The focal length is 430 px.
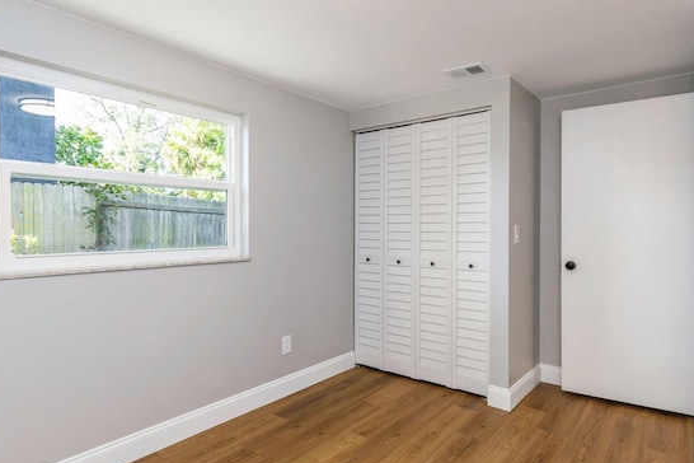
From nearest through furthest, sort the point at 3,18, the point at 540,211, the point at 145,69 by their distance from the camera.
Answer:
1. the point at 3,18
2. the point at 145,69
3. the point at 540,211

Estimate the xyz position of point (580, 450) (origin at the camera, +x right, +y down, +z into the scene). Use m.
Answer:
(1.32, 1.24, 2.37)

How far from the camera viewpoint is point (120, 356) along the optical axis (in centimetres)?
228

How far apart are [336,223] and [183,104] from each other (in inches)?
61.0

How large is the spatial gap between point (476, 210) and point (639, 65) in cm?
136

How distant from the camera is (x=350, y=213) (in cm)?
385

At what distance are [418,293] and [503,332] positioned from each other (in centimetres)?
76

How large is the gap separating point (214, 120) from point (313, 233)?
1145 mm

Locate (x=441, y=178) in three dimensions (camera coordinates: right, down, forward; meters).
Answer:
(0.74, -0.41, 3.33)

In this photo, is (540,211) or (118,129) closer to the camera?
(118,129)

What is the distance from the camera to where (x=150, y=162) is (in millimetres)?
2546

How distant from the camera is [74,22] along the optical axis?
2131 mm

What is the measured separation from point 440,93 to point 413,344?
200cm

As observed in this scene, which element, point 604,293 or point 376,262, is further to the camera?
point 376,262

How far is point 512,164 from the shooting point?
2.99 meters

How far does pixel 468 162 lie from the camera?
3.18m

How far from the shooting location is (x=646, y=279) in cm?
291

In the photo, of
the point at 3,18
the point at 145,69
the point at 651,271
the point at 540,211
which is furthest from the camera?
the point at 540,211

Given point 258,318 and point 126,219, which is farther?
point 258,318

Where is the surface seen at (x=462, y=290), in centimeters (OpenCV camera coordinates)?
(87, 45, 322)

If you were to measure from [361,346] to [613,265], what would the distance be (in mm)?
2103

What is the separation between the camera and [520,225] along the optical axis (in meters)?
3.14

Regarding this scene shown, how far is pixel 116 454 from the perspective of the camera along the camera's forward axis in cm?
222
